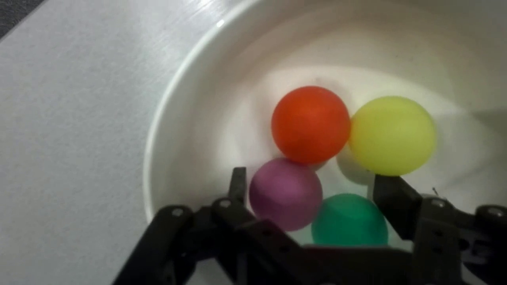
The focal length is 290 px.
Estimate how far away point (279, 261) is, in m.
0.081
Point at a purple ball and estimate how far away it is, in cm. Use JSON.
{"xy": [286, 194], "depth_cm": 14.4}
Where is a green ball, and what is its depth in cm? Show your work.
Pixel: (349, 220)
Endpoints: (313, 220), (384, 220)
Size in the image = 384 - 313 = 71 px
Actual size ≈ 3.5 cm
Depth = focal length · actual size / size in the image = 290 · 3.5 / 71 = 14.3 cm
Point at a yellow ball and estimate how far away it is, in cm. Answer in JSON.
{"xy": [392, 135], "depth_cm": 13.1}
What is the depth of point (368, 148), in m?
0.138
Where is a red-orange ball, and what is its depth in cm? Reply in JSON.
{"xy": [311, 125], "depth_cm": 13.5}
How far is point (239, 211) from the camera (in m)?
0.115
